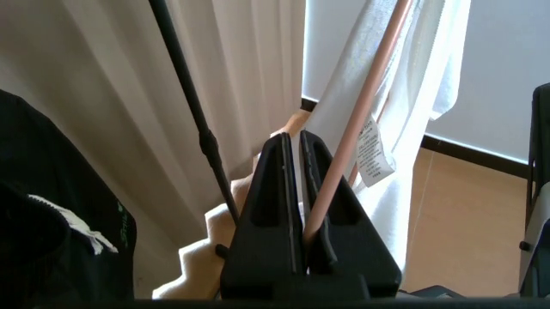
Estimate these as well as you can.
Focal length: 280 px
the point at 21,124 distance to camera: 35.1 cm
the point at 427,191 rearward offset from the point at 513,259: 24.9 cm
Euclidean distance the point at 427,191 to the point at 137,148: 130.4 cm
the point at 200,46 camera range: 75.0 cm
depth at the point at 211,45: 77.8 cm
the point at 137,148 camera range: 74.2 cm
